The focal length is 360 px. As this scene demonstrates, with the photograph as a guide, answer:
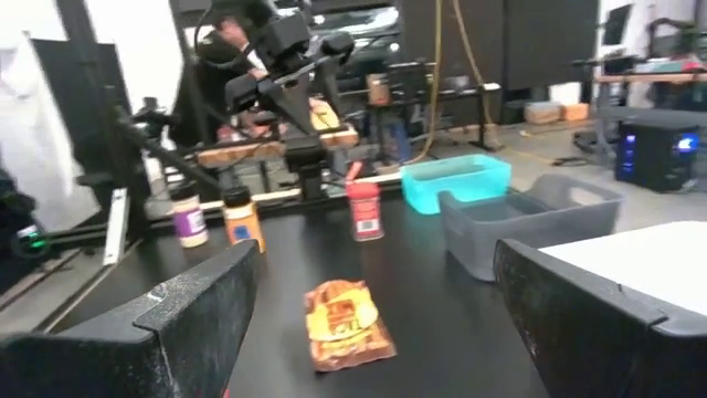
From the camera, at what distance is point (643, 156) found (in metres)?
2.828

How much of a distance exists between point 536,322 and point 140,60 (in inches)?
167.45

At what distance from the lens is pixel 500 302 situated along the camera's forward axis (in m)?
0.392

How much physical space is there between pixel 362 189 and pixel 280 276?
0.183m

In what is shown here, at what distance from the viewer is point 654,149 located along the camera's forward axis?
2.740 metres

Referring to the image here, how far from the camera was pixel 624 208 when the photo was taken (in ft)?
8.387

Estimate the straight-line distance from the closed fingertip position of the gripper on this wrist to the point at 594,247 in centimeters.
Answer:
30.0

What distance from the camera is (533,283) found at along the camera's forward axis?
3.46 inches

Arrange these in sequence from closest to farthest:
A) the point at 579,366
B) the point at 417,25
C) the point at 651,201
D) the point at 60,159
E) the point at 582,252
the point at 579,366, the point at 582,252, the point at 651,201, the point at 60,159, the point at 417,25

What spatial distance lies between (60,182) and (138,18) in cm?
174.5

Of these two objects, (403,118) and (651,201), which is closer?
(651,201)

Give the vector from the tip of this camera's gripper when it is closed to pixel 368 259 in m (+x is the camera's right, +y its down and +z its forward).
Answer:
(0.014, 0.072, 0.415)

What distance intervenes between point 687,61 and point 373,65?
3.024m

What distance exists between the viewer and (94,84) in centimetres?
63.8

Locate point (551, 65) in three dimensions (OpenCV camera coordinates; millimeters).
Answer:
(2617, -1714, 4652)

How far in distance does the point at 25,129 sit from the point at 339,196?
3.102 meters

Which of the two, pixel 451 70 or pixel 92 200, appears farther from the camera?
pixel 451 70

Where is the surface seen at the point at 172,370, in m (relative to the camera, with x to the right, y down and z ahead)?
(-0.031, 0.030, 0.062)

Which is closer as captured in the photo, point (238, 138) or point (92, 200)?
point (238, 138)

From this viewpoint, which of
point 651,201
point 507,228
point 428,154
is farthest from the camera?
point 428,154

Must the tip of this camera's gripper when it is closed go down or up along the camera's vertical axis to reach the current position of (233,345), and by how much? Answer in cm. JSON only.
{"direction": "down", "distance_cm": 1.8}

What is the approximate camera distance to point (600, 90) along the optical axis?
11.638ft

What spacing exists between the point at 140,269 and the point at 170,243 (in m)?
0.098

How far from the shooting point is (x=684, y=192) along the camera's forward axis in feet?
8.764

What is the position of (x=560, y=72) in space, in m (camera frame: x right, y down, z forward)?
(2.754, -1.640, 4.688)

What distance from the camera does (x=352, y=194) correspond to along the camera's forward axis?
0.567 meters

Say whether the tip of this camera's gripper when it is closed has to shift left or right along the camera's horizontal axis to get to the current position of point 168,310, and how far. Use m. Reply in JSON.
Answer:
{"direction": "left", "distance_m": 0.044}
